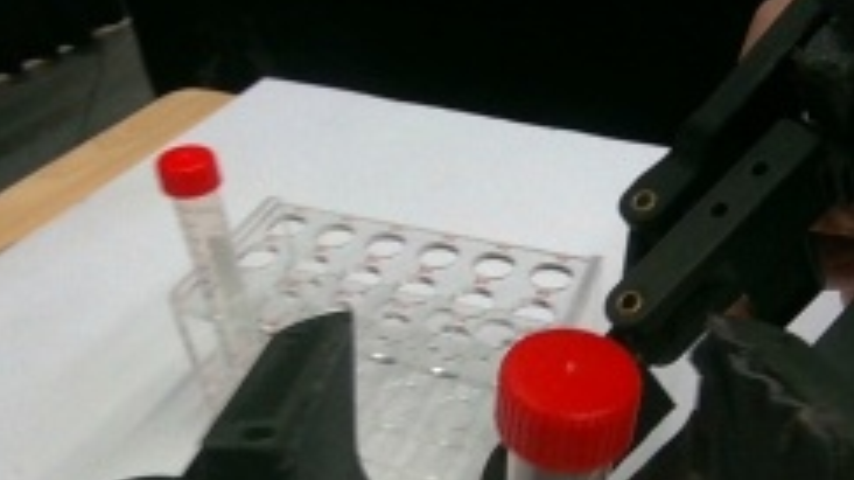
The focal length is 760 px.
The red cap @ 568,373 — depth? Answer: 113 mm
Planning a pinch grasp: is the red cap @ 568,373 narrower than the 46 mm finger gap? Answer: yep
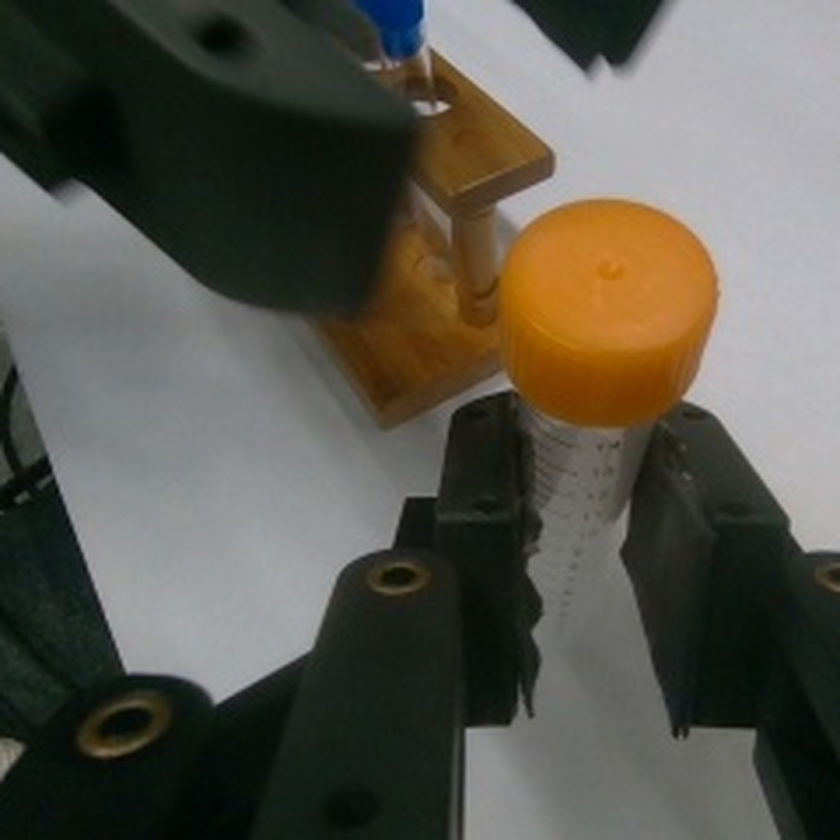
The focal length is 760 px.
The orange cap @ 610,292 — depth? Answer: 57 mm
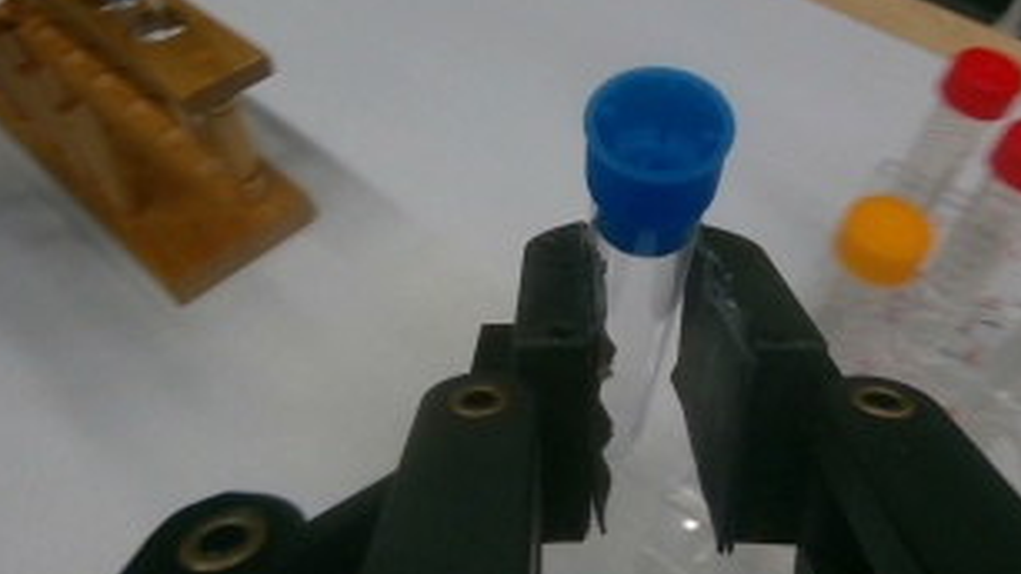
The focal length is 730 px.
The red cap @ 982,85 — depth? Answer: 200 mm
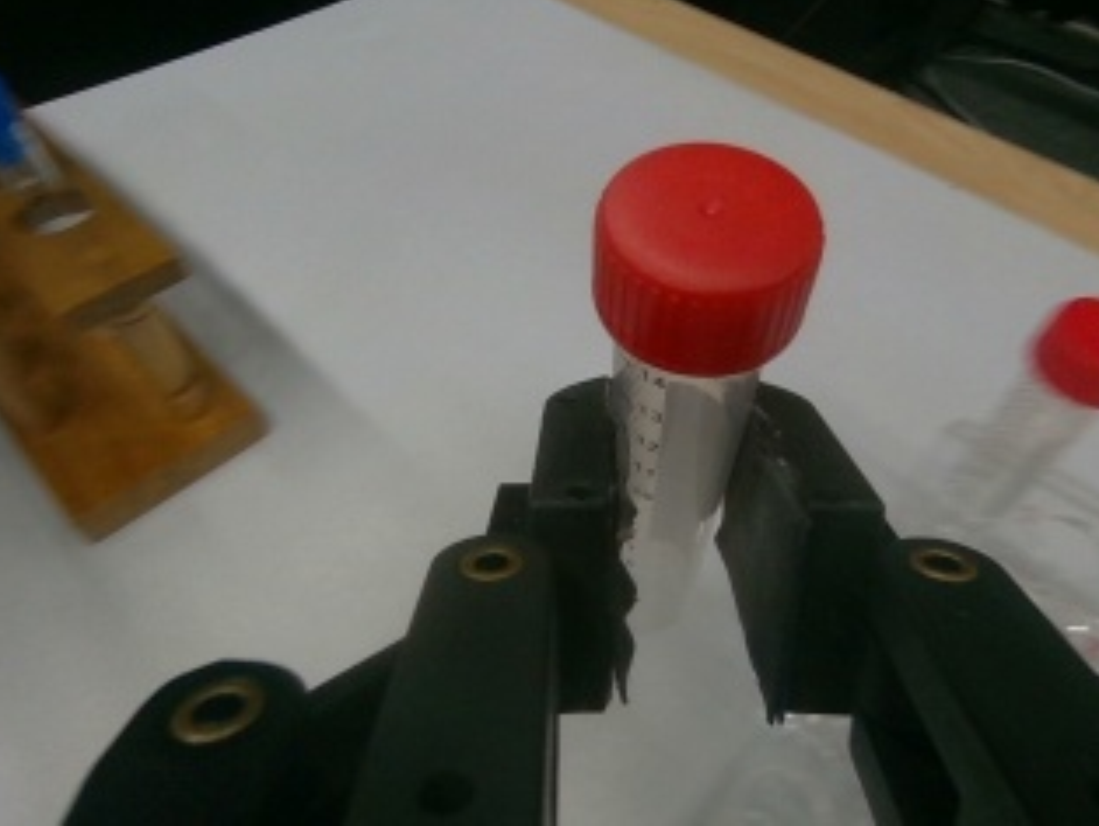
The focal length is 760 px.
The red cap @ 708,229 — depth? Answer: 57 mm
